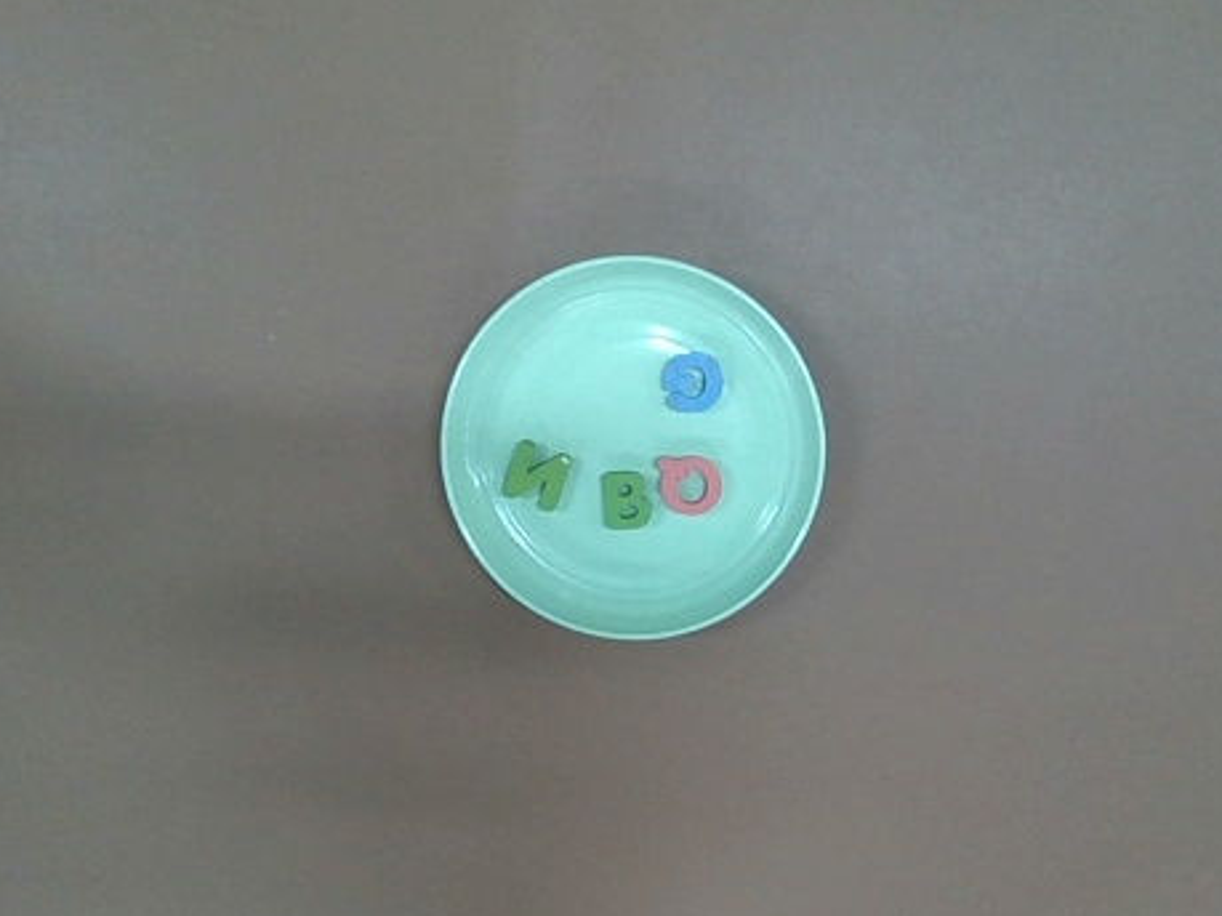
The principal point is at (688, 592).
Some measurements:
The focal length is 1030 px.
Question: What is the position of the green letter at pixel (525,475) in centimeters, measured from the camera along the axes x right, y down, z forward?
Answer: (-8.6, -6.3, 55.1)

